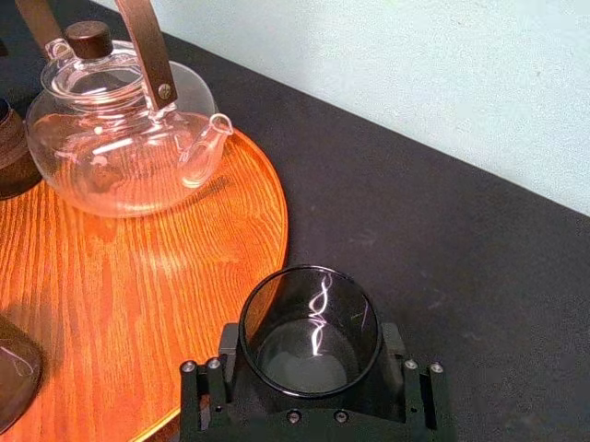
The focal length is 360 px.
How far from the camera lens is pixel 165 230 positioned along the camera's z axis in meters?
0.278

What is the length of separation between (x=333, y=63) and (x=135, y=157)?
22.4cm

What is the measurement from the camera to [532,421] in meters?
0.190

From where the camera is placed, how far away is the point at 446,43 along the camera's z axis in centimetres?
28.2

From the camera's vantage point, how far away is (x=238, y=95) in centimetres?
41.6

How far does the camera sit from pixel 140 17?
0.196 m

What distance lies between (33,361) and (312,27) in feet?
1.161

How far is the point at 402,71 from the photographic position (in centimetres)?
32.1

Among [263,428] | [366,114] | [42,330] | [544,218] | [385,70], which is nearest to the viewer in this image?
[263,428]

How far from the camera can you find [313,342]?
0.200 metres

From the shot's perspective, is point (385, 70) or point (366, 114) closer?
point (385, 70)

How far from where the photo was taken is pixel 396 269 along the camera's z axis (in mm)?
255

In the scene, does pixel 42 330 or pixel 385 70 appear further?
pixel 385 70

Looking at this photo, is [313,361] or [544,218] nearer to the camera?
[313,361]

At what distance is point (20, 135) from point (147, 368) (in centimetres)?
22.6

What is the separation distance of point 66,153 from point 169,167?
68 mm

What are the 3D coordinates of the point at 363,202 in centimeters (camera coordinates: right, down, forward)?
(5.5, -2.0, 29.9)

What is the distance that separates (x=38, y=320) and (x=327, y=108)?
32.1 cm

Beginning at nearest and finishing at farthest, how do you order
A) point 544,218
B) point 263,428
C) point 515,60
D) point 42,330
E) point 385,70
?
point 263,428
point 42,330
point 515,60
point 544,218
point 385,70

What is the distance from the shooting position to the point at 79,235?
0.276m

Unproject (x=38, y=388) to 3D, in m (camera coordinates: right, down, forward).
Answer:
(-0.145, 0.091, 0.202)

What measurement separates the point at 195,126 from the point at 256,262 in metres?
0.107

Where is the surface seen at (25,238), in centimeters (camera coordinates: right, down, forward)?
(-20.8, 0.9, 27.6)
